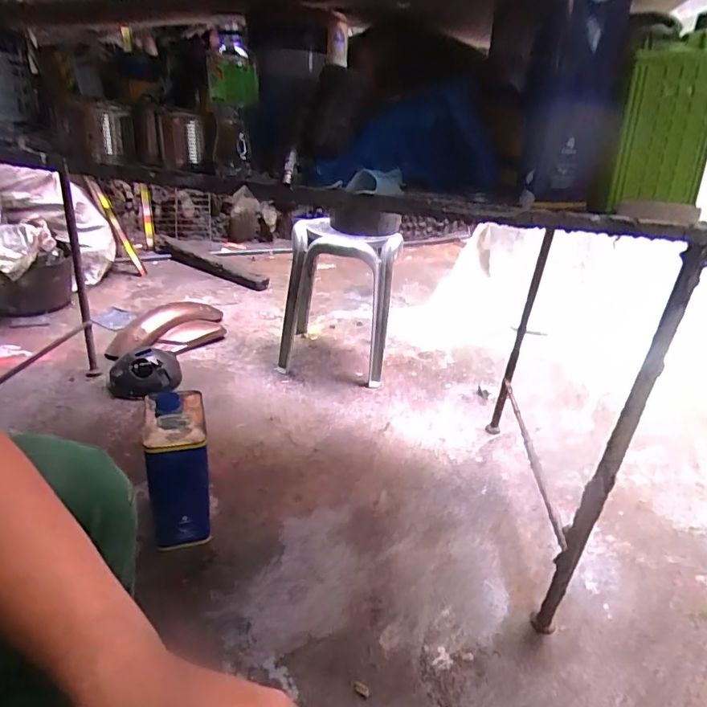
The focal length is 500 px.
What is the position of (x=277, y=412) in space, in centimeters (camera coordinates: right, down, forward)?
(-19.6, 15.2, 127.9)

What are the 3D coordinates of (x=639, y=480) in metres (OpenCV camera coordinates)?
(0.678, 0.302, 1.178)

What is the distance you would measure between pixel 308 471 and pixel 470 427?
450 millimetres

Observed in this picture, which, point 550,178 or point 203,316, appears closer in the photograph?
point 550,178

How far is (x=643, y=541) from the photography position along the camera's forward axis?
3.428ft

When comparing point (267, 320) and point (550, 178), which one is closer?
point (550, 178)

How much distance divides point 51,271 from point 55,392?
0.449 meters

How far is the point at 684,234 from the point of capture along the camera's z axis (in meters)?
0.570

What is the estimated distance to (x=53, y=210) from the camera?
1.686m

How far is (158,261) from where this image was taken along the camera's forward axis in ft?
7.021

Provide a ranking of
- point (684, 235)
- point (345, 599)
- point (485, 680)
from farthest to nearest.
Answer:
point (345, 599) → point (485, 680) → point (684, 235)

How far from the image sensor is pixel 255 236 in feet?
7.687

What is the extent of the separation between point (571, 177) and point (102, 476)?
0.627 metres

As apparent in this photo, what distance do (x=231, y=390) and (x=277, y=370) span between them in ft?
0.518

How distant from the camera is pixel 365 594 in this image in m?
0.859

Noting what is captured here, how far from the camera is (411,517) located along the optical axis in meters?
1.014

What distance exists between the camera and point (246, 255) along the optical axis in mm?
2346

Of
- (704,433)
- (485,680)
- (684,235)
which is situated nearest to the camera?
(684,235)

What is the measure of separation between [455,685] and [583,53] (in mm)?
923

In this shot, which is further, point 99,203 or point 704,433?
point 99,203

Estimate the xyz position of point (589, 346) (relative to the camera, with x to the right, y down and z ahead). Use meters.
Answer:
(0.706, -0.020, 1.486)

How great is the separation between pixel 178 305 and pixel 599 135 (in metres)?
1.379

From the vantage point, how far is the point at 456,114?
718mm
